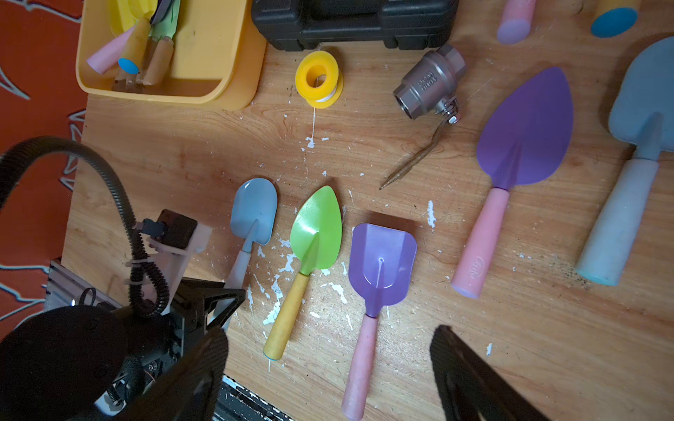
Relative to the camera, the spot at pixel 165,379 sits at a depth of 2.7 in.
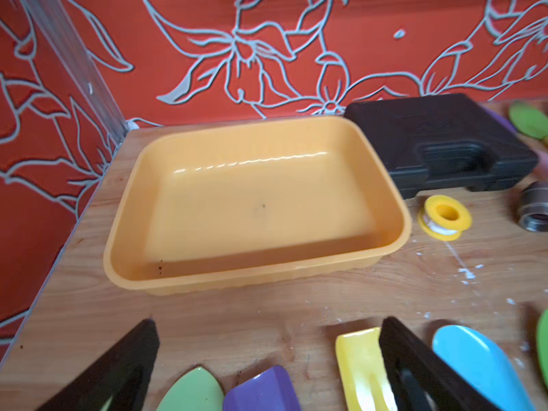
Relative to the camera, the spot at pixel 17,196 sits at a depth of 11.9 in.
